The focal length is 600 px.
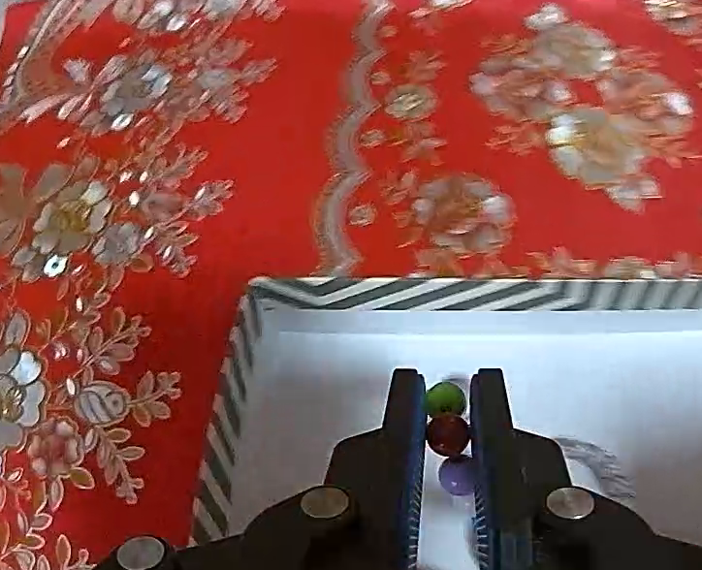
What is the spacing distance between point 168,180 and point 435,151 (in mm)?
140

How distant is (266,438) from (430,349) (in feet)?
0.23

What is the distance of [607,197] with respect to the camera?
26.8 cm

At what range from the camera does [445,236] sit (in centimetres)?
26.3

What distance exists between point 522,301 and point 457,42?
208 millimetres

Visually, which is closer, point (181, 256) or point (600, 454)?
point (600, 454)

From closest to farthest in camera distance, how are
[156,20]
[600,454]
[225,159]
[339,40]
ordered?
[600,454] < [225,159] < [339,40] < [156,20]

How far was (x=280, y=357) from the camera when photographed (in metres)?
0.23

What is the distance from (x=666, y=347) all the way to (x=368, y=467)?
0.559 feet

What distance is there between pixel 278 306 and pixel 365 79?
17.1 centimetres

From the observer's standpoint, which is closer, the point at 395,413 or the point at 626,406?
the point at 395,413

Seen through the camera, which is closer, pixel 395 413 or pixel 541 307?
pixel 395 413

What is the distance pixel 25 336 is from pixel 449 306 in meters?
0.20

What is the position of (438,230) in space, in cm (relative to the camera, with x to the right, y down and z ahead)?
(3.9, -2.5, 26.5)

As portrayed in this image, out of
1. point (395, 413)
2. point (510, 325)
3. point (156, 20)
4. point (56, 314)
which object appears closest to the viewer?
point (395, 413)

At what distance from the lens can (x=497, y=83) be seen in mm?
320

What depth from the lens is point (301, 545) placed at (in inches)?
3.05

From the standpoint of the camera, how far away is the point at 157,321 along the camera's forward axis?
0.828 feet

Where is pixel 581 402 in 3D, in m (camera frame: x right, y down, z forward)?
(0.084, 0.045, 0.208)

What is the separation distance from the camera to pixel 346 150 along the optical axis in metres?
0.30

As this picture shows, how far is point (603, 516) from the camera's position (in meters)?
0.07

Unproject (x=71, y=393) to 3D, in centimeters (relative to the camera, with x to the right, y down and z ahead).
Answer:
(-12.2, 4.8, 23.6)

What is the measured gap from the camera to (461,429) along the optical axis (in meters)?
0.12
